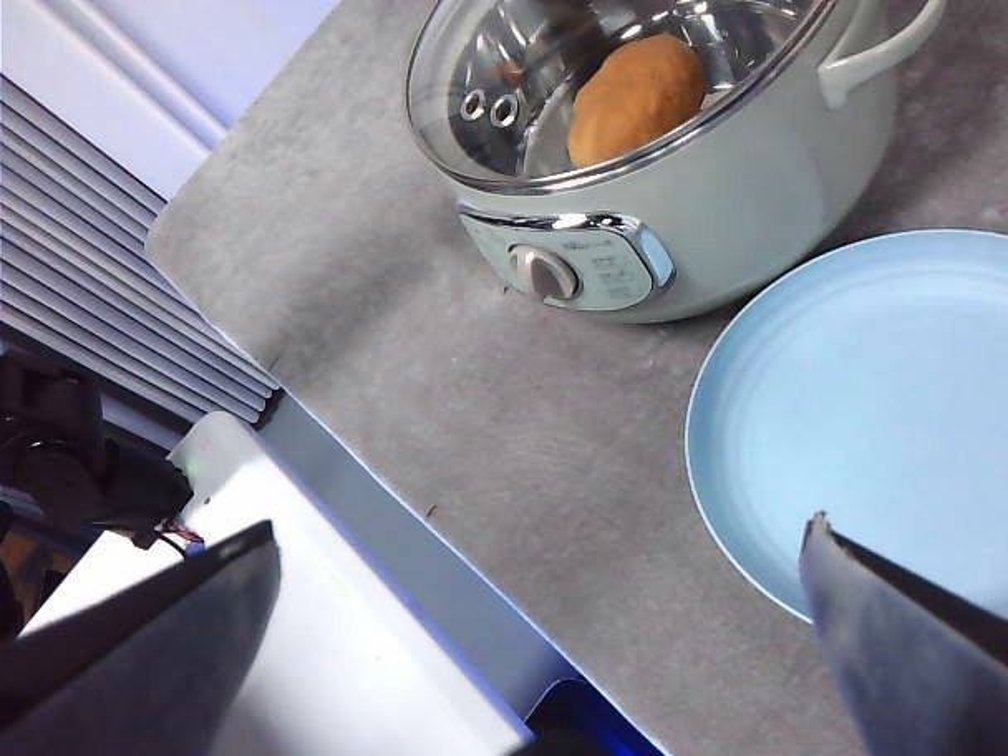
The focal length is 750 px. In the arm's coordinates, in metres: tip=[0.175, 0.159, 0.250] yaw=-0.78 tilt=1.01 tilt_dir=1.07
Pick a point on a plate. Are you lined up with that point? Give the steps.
Plate: at (896, 416)
Spot straight below the gripper: (768, 742)
Gap right in the picture ≈ 0.083 m
Gap up in the picture ≈ 0.132 m
Picture right, in the arm's axes = (cos(yaw), sin(yaw)) = (cos(-0.78), sin(-0.78)) = (0.711, -0.703)
Picture up, in the arm's axes = (-sin(yaw), cos(yaw)) = (0.703, 0.711)
Move = gap right × picture right + gap up × picture up = 0.083 × (0.711, -0.703) + 0.132 × (0.703, 0.711) = (0.152, 0.036) m
New position = tip + move = (0.175, 0.159) + (0.152, 0.036) = (0.327, 0.195) m
Distance to move = √(0.152² + 0.036²) = 0.156 m
Lined up (within 0.02 m)? 0.156 ≥ 0.02, so no
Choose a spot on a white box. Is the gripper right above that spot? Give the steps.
White box: at (334, 665)
Spot straight below the gripper: (768, 742)
Gap right in the picture ≈ -0.239 m
Gap up in the picture ≈ 0.054 m
Picture right, in the arm's axes = (cos(yaw), sin(yaw)) = (cos(-0.78), sin(-0.78)) = (0.711, -0.703)
Picture up, in the arm's axes = (-sin(yaw), cos(yaw)) = (0.703, 0.711)
Move = gap right × picture right + gap up × picture up = -0.239 × (0.711, -0.703) + 0.054 × (0.703, 0.711) = (-0.132, 0.206) m
New position = tip + move = (0.175, 0.159) + (-0.132, 0.206) = (0.043, 0.365) m
Distance to move = √((-0.132)² + 0.206²) = 0.245 m
Lined up (within 0.02 m)? 0.245 ≥ 0.02, so no
